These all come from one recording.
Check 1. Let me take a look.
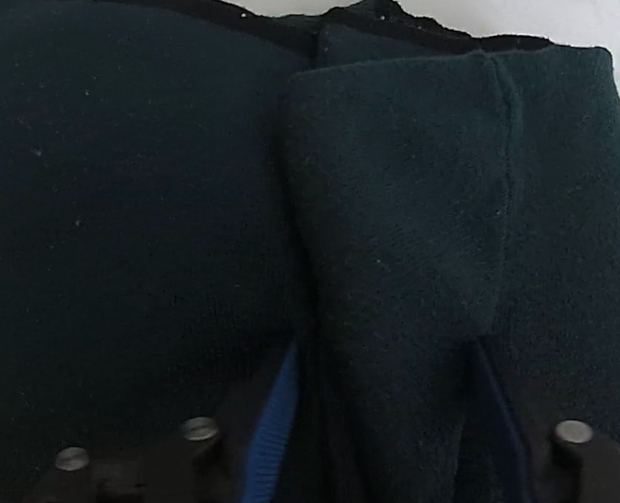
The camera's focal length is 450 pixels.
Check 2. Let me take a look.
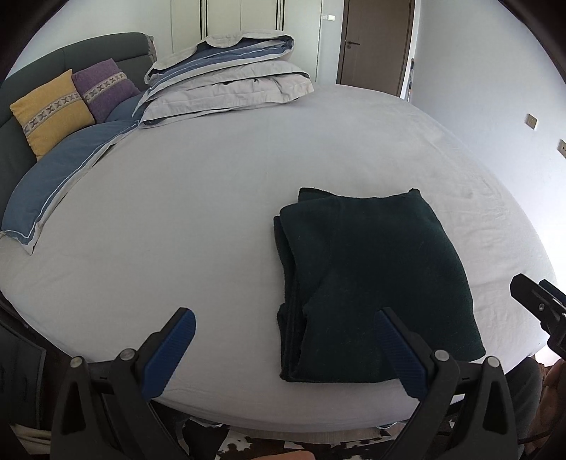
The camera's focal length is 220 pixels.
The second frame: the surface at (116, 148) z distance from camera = 55.9 centimetres
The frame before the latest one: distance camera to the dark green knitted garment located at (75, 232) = 12.6 centimetres
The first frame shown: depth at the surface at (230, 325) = 12.9 centimetres
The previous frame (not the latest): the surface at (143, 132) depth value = 13.7 centimetres
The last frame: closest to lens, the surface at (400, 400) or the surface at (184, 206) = The surface at (400, 400)
